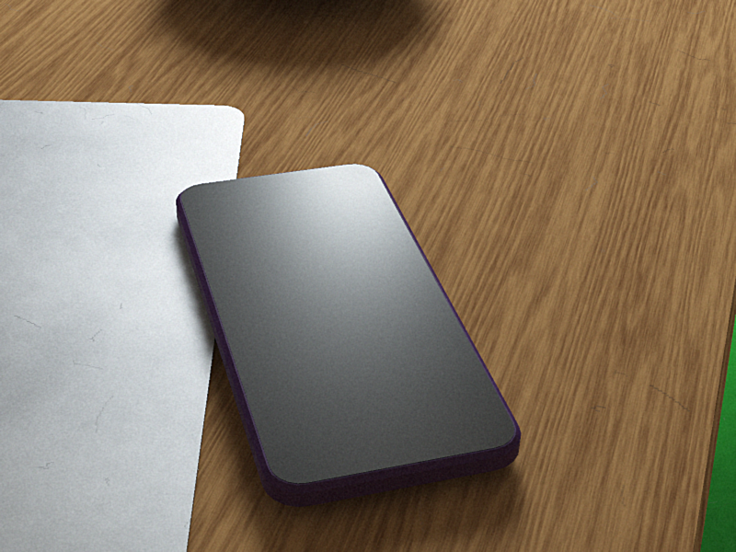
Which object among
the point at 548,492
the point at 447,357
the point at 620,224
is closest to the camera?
the point at 548,492

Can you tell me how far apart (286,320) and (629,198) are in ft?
0.487

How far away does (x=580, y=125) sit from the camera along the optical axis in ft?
1.746

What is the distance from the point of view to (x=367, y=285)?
1.404 ft

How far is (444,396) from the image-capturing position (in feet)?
1.272

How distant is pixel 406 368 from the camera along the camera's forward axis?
397 mm

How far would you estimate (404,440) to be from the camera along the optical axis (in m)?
0.373

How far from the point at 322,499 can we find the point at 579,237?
0.512 feet

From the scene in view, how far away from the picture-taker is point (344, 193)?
46.9cm

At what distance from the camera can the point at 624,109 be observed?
544 mm

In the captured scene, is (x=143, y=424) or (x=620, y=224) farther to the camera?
(x=620, y=224)

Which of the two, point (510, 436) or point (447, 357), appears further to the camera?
point (447, 357)

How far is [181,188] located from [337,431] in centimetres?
14.3

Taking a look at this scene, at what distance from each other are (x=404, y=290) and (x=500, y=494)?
0.081 meters

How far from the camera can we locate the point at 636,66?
1.878ft

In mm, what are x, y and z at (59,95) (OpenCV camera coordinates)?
(-121, -71, 538)

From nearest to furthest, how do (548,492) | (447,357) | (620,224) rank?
(548,492)
(447,357)
(620,224)

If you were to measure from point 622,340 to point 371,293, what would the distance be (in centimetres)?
8.0

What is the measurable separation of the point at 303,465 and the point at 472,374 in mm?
61

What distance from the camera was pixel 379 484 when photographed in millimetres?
364

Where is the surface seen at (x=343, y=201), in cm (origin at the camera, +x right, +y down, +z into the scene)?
(-0.8, -2.5, 46.5)

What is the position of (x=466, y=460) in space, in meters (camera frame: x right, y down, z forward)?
(0.027, 0.050, 0.369)
